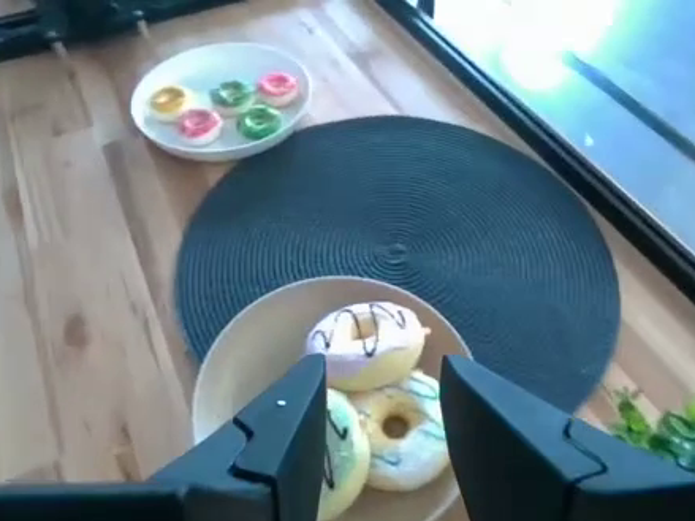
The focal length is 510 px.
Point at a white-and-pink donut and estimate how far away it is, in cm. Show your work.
Location: (279, 84)
Opposite edges: (257, 89), (298, 89)
Apparent size = 298 - 257 = 41 px
True size ≈ 4.6 cm
Depth = focal length · true size / apparent size = 510 · 4.6 / 41 = 57.2 cm
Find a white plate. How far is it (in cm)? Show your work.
Location: (212, 64)
Opposite edges: (132, 102), (307, 102)
Apparent size = 307 - 132 = 175 px
True size ≈ 19.2 cm
Depth = focal length · true size / apparent size = 510 · 19.2 / 175 = 56.0 cm
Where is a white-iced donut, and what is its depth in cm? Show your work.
Location: (345, 453)
Opposite edges: (342, 512), (350, 404)
Apparent size = √((350 - 342)² + (512 - 404)²) = 108 px
True size ≈ 6.2 cm
Depth = focal length · true size / apparent size = 510 · 6.2 / 108 = 29.3 cm
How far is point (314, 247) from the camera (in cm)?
46.8
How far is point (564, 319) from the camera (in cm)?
42.2
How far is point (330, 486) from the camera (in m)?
0.296
